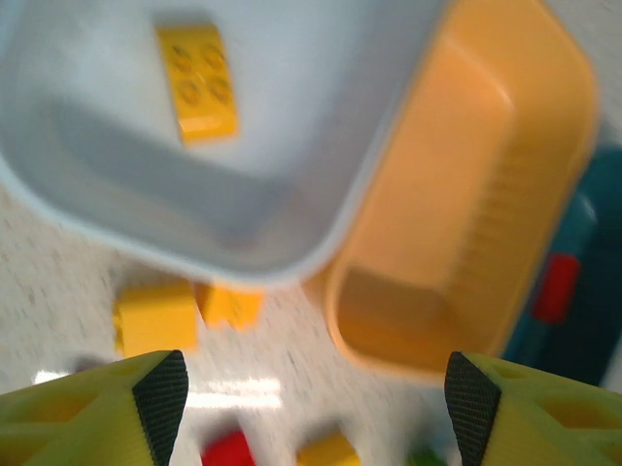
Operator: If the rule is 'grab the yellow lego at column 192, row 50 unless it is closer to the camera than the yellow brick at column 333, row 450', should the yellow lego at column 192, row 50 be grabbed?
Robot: no
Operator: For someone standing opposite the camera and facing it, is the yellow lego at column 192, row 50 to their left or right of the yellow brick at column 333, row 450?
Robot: right
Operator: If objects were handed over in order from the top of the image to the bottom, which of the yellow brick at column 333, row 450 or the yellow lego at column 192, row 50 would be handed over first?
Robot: the yellow lego
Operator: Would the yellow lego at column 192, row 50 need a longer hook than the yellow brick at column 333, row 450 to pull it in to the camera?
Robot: no
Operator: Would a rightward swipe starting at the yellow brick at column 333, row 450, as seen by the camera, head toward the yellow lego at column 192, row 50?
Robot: no
